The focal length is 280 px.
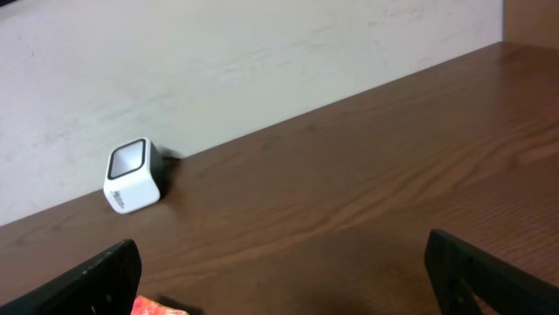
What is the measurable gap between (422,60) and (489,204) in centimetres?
40.1

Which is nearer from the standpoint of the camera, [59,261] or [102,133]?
[59,261]

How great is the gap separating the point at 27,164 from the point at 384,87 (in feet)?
2.526

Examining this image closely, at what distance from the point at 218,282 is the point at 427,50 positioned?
57.3 centimetres

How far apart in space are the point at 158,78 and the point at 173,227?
0.964 feet

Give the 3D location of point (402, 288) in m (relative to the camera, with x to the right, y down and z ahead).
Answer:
(0.105, 0.111, 0.237)

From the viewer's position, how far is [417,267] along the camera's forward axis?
247mm

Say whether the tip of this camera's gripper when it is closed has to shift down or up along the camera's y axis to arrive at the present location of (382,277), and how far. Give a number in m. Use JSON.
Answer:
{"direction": "down", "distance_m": 0.073}

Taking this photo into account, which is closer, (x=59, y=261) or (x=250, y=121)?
(x=59, y=261)

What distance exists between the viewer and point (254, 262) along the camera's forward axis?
12.34 inches

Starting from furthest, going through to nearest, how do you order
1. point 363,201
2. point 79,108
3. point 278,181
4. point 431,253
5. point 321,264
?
point 79,108
point 278,181
point 363,201
point 321,264
point 431,253

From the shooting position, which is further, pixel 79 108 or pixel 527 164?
pixel 79 108

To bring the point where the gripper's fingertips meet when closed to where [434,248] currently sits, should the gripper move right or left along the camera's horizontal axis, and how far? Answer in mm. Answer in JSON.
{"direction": "right", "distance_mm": 51}

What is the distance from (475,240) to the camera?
249mm

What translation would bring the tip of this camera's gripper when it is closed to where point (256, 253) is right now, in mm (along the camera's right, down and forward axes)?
(-23, 76, 229)

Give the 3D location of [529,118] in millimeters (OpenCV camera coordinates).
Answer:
(322, -48, 357)

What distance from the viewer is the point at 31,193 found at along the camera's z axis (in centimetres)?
63.4

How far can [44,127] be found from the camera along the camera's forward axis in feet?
1.863

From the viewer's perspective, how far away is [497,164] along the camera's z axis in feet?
1.024

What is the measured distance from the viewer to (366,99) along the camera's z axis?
562mm

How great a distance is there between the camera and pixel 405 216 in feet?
0.972

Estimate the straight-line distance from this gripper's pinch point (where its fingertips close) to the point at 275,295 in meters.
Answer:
0.202

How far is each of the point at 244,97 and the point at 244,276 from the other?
1.228ft

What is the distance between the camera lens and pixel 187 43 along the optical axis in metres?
0.522

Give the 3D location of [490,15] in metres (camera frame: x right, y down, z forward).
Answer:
(0.419, -0.277, 0.551)

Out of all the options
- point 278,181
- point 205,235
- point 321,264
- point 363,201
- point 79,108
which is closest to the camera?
point 321,264

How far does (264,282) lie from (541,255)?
237 mm
